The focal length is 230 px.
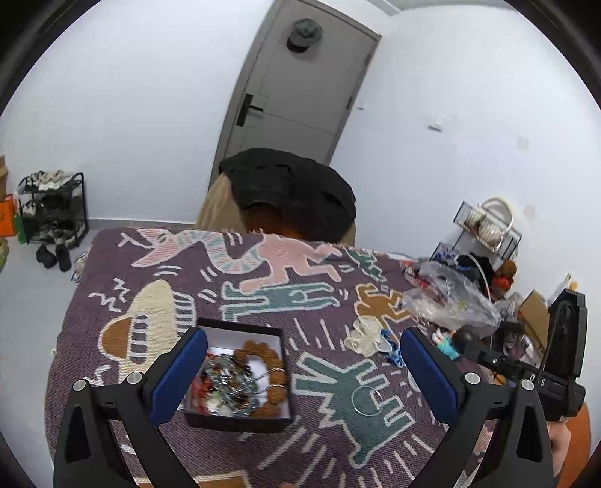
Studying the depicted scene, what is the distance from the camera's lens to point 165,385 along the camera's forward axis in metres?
0.065

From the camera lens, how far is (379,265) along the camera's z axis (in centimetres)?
61.2

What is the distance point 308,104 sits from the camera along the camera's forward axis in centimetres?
139.3

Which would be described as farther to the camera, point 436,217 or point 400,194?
point 400,194

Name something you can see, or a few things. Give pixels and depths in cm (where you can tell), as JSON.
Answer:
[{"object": "black garment", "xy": [289, 191], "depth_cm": 70.2}, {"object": "black open jewelry box", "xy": [240, 375], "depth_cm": 22.9}, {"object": "cloth", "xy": [308, 262], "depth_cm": 52.0}, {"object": "wire rack", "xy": [484, 225]}]

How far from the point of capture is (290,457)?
184mm

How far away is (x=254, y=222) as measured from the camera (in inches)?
27.32

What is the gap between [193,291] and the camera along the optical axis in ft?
1.106

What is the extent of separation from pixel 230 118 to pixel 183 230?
125.5 centimetres

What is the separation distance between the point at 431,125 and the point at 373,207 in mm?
618

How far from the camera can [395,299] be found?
515 mm

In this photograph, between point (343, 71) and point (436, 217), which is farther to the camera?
point (343, 71)

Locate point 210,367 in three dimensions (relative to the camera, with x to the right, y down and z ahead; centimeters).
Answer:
(-10.6, 12.2, 23.2)

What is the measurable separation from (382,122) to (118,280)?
156.5 cm

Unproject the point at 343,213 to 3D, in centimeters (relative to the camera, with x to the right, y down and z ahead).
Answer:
(13.7, -16.1, 76.5)

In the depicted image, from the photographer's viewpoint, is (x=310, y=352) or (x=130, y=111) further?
(x=130, y=111)

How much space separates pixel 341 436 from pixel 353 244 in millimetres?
690

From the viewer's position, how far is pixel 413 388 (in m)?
0.311
